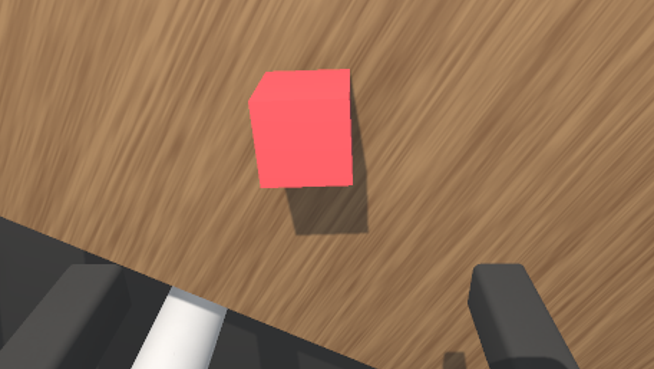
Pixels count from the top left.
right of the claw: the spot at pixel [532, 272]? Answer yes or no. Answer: yes
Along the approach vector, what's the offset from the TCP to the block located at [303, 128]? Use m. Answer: Approximately 0.093 m.
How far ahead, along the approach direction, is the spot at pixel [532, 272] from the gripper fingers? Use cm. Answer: Looks like 13.6 cm.
